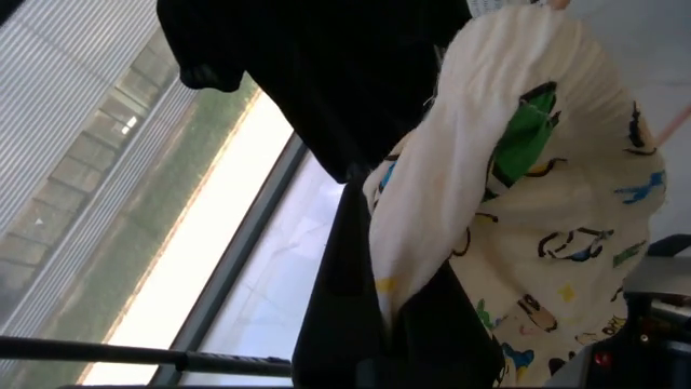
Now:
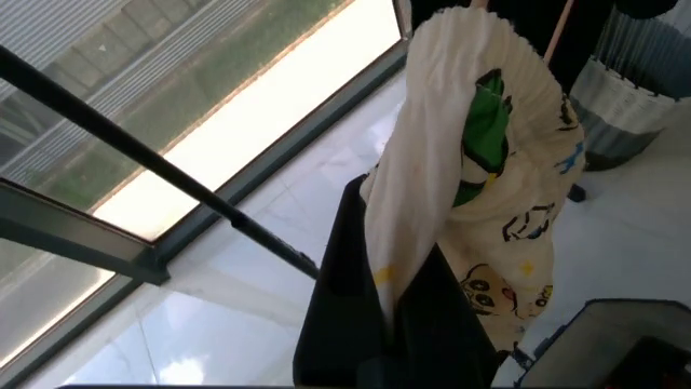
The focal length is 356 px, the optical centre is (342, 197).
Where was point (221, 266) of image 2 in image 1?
out of view
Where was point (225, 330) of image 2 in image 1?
out of view
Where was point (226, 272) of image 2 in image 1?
out of view
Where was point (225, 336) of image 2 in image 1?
out of view
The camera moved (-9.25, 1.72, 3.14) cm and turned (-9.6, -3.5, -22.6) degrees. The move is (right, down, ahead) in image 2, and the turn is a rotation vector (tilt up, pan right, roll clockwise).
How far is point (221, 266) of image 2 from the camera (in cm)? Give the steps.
Same point in image 1: out of view, so can't triangulate
Depth by eye: about 115.1 cm
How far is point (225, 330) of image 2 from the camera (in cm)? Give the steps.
Same point in image 1: out of view, so can't triangulate
Depth by eye: about 105.9 cm
